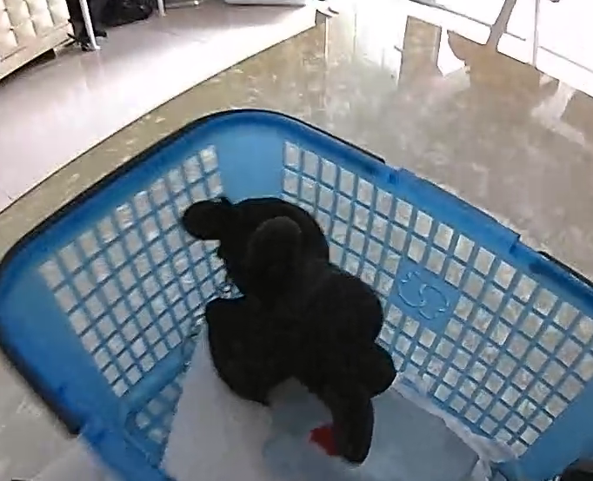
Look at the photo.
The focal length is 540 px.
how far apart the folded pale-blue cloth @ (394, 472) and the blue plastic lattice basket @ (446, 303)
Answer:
~8.2 centimeters
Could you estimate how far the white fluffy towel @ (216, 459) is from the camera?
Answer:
~21.3 centimeters
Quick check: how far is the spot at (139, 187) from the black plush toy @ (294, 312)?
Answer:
~9.3 centimeters
